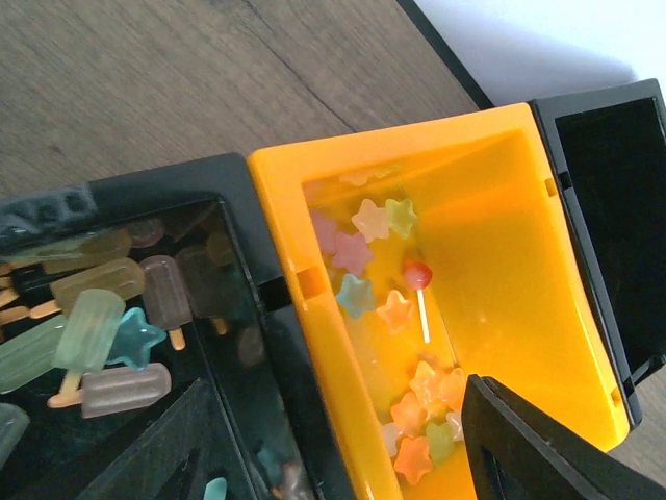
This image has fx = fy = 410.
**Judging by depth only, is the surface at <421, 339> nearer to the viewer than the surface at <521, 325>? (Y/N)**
N

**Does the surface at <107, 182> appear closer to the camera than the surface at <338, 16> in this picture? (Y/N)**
Y

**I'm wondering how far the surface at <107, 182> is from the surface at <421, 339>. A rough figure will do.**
0.17 m

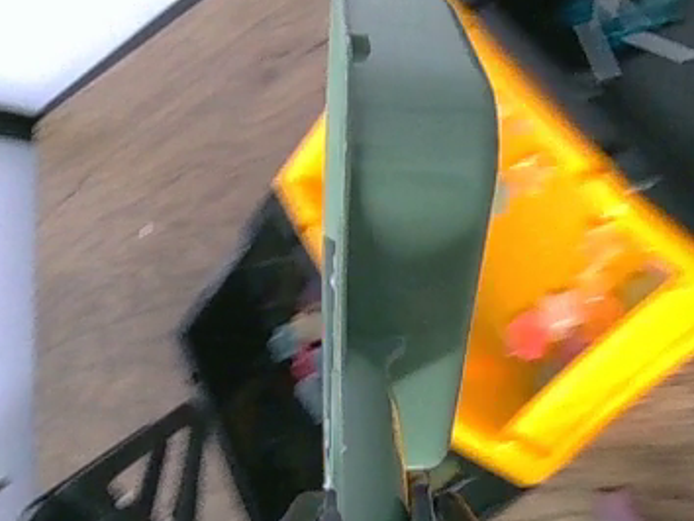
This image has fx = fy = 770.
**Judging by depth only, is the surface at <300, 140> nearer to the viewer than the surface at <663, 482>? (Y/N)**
N

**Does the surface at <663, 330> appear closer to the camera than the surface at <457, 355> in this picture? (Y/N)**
N

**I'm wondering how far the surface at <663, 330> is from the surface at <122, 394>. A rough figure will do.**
0.47 m

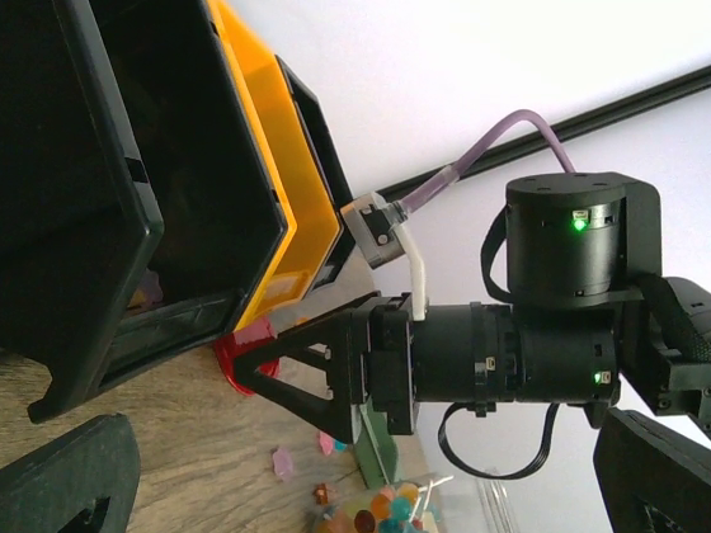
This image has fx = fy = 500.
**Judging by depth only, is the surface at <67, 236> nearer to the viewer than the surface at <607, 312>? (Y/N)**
Y

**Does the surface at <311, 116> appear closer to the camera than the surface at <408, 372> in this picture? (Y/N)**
N

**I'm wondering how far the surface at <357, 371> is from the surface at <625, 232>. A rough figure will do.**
0.15 m

